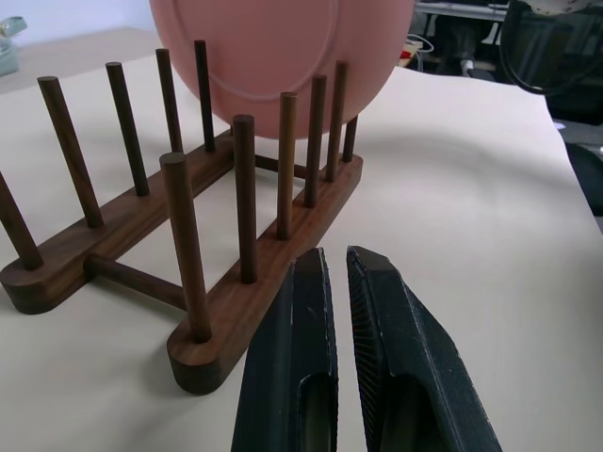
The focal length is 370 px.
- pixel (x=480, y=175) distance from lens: 0.33 m
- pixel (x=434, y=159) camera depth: 0.35 m
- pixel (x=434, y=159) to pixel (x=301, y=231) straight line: 0.19 m
